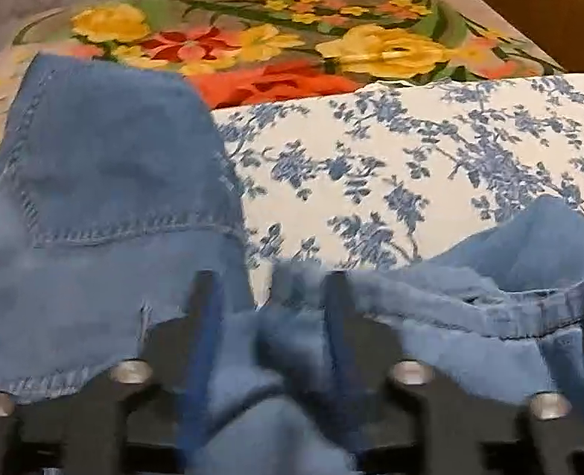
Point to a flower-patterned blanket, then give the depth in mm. (x=322, y=47), 987 millimeters
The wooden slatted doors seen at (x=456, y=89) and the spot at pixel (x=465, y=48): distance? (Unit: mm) No wooden slatted doors in view, so I can't say.
